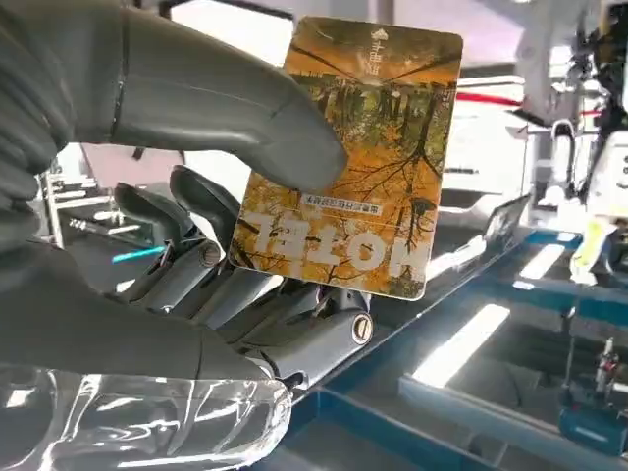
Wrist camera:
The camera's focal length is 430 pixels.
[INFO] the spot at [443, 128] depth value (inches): 4.6
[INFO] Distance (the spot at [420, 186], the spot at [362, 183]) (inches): 0.6
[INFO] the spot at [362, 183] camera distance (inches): 4.7
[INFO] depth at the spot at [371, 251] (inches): 4.6
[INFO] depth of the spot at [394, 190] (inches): 4.6
